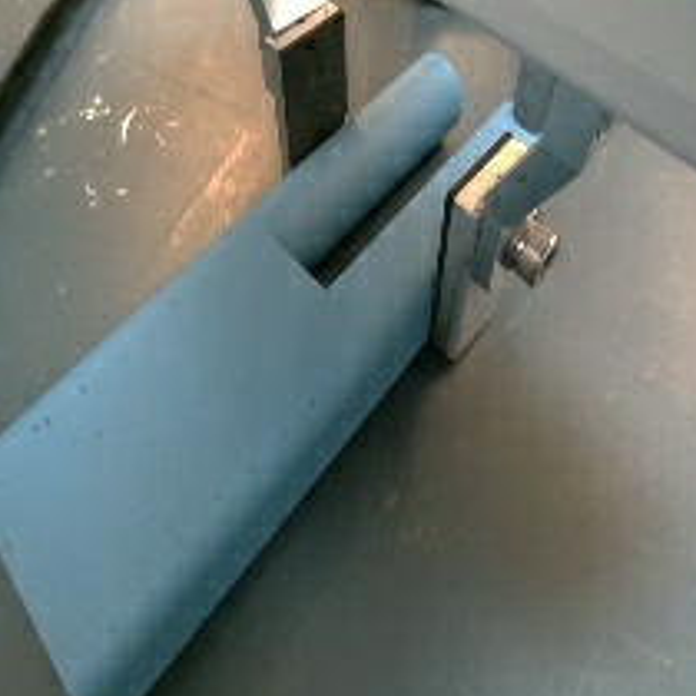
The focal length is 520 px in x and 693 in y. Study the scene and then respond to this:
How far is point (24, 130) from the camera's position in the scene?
0.179 meters

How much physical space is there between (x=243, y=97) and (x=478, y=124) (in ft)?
0.275

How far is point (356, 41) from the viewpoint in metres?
0.199

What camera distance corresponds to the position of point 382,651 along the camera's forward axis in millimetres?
107

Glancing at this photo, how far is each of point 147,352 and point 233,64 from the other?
11.6 cm

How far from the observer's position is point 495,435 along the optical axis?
128mm

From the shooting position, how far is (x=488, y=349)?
13.8cm

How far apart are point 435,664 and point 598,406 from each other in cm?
6.4

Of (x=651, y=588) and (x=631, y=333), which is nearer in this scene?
(x=651, y=588)

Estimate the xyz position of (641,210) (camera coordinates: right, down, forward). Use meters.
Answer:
(0.092, -0.033, 0.160)

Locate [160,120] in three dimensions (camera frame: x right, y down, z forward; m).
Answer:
(-0.065, -0.060, 0.181)

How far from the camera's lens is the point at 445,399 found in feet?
0.434

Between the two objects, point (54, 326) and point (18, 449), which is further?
point (54, 326)

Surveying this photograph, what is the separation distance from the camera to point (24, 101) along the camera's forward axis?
186mm

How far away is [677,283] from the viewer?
0.483 ft

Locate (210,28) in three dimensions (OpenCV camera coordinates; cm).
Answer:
(-5.5, -9.5, 20.4)

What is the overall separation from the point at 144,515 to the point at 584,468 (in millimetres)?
99

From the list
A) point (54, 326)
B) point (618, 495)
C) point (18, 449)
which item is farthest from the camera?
point (54, 326)

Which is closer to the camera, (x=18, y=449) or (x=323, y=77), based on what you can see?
(x=18, y=449)

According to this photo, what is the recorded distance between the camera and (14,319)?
145mm

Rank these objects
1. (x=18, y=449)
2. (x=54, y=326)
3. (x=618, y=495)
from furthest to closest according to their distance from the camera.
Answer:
(x=54, y=326)
(x=618, y=495)
(x=18, y=449)

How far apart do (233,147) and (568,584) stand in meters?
0.139

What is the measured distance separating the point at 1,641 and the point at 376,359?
0.298 feet
